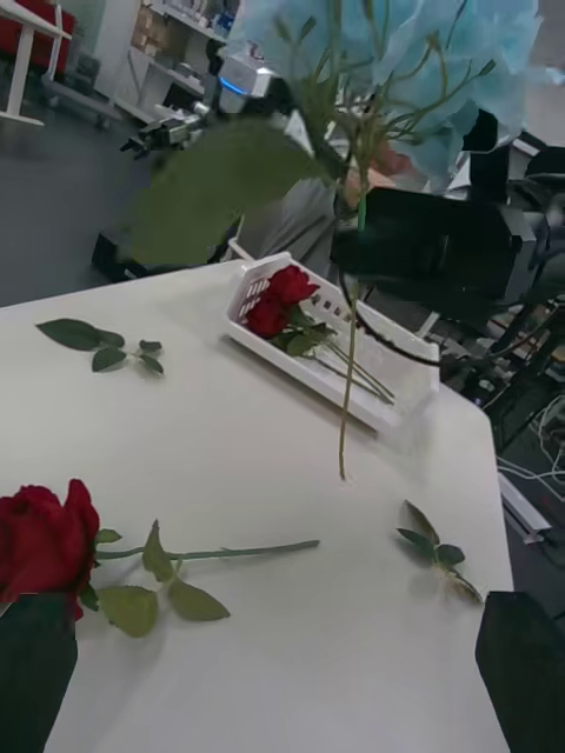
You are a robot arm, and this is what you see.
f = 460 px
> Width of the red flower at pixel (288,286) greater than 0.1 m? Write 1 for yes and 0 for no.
0
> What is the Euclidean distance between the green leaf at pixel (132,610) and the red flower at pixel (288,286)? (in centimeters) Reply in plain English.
The 3D distance between the green leaf at pixel (132,610) and the red flower at pixel (288,286) comes to 57.5 cm.
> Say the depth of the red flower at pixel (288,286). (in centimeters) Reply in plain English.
The red flower at pixel (288,286) lies at roughly 78.2 cm from the camera.
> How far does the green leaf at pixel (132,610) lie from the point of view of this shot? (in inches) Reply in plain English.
Along the camera's viewing axis, the green leaf at pixel (132,610) is 12.3 in out.
